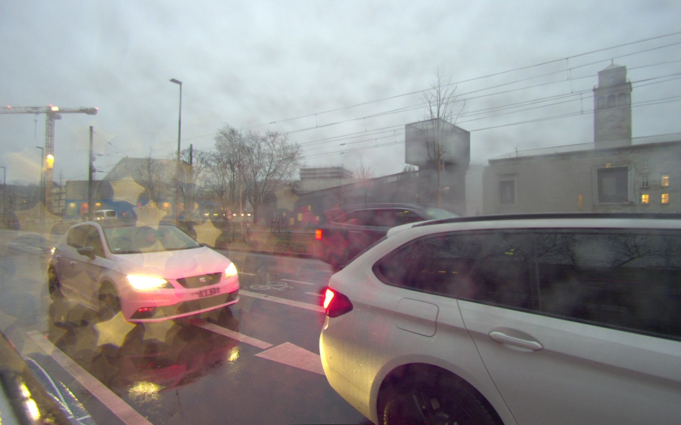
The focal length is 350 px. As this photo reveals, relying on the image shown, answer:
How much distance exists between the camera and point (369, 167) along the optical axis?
25.9 m

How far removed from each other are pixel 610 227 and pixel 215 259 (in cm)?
495

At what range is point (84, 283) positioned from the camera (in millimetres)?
5280

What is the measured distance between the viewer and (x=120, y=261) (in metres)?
4.79

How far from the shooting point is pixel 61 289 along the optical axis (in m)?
5.97

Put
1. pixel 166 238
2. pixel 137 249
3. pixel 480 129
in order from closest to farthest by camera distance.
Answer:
1. pixel 480 129
2. pixel 137 249
3. pixel 166 238

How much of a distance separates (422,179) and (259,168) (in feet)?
131

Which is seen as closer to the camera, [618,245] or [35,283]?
[618,245]

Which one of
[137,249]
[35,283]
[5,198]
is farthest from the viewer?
[5,198]

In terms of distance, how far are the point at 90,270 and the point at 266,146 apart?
245 feet

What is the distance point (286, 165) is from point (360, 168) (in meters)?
54.1

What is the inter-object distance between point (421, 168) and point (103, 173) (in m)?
36.6

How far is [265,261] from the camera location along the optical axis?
11340mm

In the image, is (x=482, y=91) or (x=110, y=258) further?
(x=110, y=258)

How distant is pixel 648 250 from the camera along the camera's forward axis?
157 cm

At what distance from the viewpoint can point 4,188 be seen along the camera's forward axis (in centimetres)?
5129

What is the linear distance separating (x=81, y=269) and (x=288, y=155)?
73940mm

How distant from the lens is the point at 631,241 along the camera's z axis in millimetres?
1579

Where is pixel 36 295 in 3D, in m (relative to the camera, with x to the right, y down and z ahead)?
(-5.39, 1.48, 6.38)

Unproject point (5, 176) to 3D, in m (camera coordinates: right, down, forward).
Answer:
(-48.11, -4.89, 51.59)

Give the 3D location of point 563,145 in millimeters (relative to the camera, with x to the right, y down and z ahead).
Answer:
(1171, -330, 1812)

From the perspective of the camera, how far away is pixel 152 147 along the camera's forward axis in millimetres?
23981
